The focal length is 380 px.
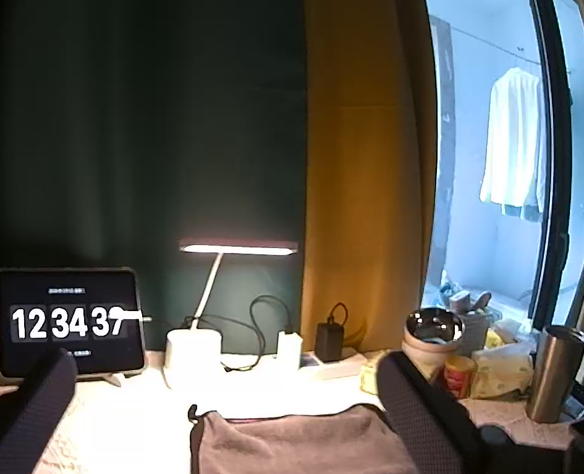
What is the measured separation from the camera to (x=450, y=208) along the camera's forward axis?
2.494m

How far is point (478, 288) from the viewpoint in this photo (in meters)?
2.546

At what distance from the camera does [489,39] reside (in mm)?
2245

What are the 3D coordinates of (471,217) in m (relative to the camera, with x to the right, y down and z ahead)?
(1.287, -0.143, 2.481)

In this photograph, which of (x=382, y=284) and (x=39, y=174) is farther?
(x=382, y=284)

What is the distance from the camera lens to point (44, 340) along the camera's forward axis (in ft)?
1.567

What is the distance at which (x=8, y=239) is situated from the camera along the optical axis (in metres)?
0.520

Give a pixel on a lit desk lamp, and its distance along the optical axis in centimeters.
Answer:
(241,249), 48.8 centimeters

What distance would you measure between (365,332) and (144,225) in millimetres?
476

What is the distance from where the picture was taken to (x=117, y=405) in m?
0.468

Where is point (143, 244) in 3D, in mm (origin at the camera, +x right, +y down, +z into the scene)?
(-255, 13, 619)

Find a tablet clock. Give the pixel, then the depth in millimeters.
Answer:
(68,323), 511 millimeters

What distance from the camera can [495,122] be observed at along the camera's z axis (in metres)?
1.933

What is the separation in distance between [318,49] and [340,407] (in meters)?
0.617

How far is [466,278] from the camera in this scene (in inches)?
100.60

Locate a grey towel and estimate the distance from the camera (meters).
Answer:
(296, 459), 0.407 meters

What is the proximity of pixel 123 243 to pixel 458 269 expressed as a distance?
2.468m

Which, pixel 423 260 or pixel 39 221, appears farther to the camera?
pixel 423 260

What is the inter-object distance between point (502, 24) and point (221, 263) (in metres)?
2.844

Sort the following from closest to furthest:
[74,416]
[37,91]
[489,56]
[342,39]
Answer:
[74,416], [37,91], [342,39], [489,56]
